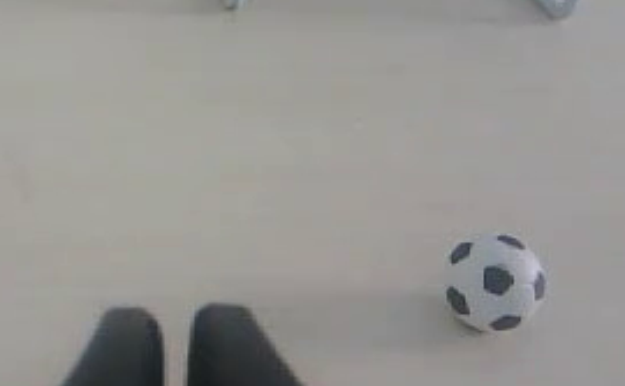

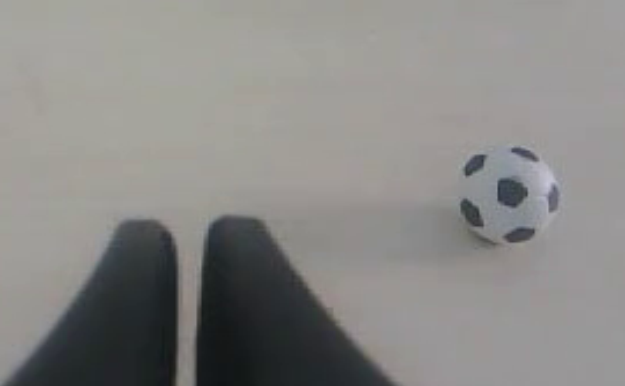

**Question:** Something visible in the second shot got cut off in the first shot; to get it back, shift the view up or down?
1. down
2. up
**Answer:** 1

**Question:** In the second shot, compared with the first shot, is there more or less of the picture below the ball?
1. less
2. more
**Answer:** 2

